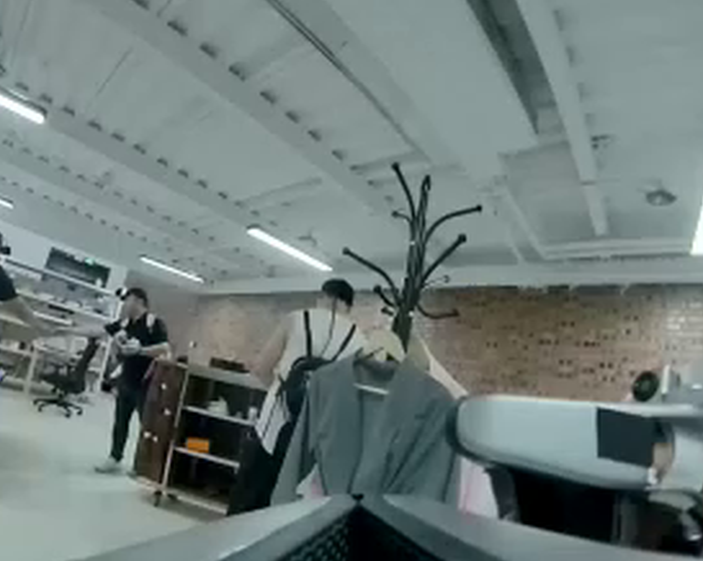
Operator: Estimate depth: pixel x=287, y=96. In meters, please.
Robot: about 2.50 m
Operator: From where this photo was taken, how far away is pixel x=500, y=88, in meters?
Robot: about 1.66 m
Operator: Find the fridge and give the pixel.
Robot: not in the image
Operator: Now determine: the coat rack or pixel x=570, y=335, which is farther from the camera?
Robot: pixel x=570, y=335
